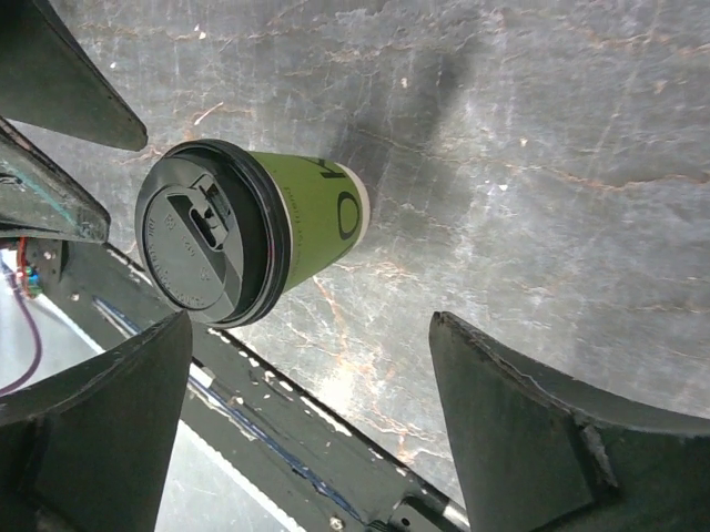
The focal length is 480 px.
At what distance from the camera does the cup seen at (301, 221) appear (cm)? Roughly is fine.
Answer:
22cm.
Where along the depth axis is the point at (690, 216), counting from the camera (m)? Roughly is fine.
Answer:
0.22m.
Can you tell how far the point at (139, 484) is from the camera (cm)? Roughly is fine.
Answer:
10cm.
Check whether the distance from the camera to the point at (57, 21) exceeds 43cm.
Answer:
No.
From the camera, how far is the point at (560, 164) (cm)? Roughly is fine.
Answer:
24cm.
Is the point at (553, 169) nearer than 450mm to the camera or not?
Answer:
Yes.
